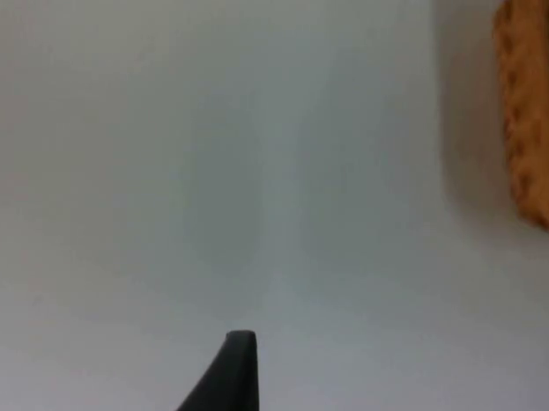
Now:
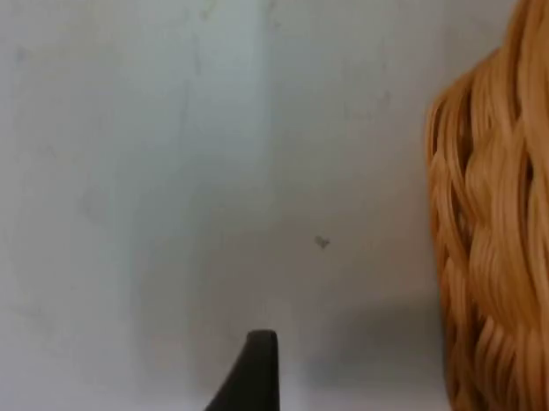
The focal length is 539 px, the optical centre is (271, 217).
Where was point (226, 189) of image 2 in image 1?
[416, 44]
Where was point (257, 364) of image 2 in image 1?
on the gripper
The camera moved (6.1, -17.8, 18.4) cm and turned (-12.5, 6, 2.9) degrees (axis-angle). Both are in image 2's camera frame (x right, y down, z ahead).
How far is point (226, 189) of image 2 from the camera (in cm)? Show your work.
In image 1: (416, 44)
Lens distortion: small
Without the rotation = (416, 44) rotated by (12.5, -6, -2.9) degrees = (356, -99)
Shift in y = -99 − 189 = -288 px
Pixels from centre = -99 − 217 = -316 px
Depth = (focal length × move down − pixels from centre × move ahead) / shift = (539 × (-17.8) − (-316) × 18.4) / (-288) = (-9594.2 − (-5814.4)) / (-288) = -3779.8 / (-288) = 13.1 cm
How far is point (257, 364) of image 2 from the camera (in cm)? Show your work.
In image 1: it moves with the camera, so can't triangulate
Depth by eye ≈ 12.8 cm
